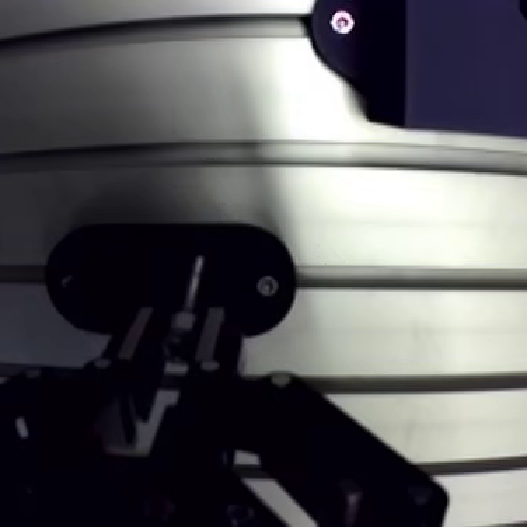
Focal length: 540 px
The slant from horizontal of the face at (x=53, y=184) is 0 deg.
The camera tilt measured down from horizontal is 73 deg.
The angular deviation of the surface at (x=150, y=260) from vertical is 78 deg.
